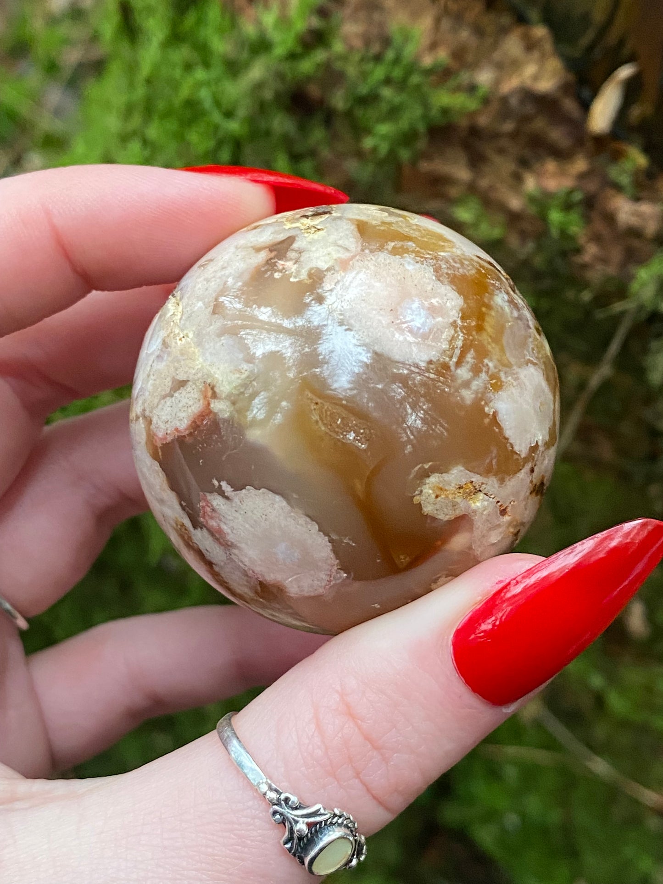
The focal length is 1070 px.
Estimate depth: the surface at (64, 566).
Looks like 17.0 cm.

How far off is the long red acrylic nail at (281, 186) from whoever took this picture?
Roughly 14.7 cm.

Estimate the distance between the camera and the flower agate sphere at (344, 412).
Looks like 11.4 cm.

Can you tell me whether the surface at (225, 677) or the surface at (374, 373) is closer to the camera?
the surface at (374, 373)

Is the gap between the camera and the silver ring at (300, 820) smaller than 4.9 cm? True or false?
False.

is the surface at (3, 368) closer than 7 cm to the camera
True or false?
False.

